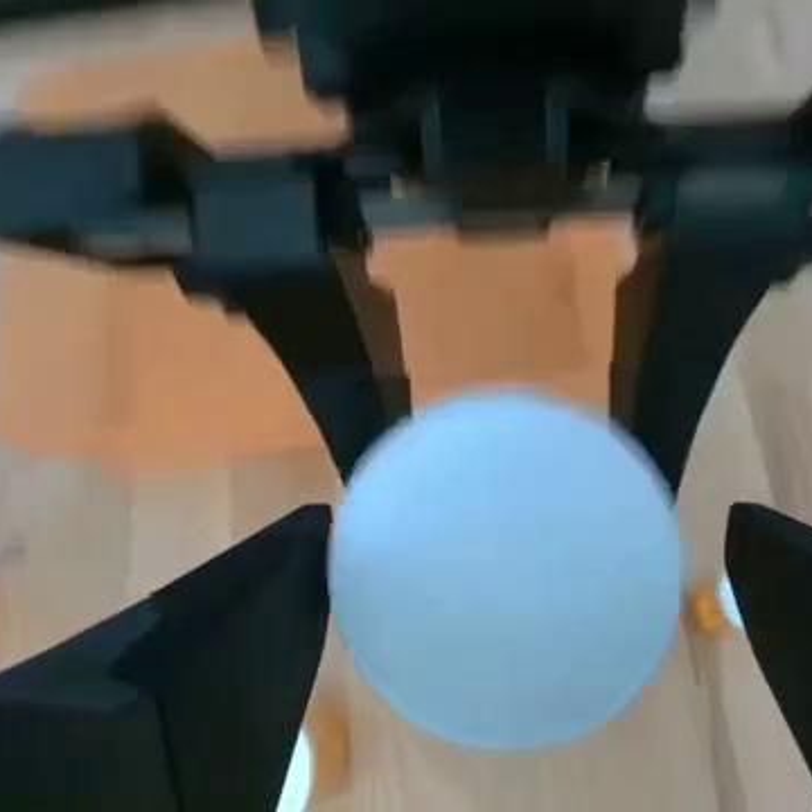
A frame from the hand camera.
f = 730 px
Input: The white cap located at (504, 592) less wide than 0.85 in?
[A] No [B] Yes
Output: A
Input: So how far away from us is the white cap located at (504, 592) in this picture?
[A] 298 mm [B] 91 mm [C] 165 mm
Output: B
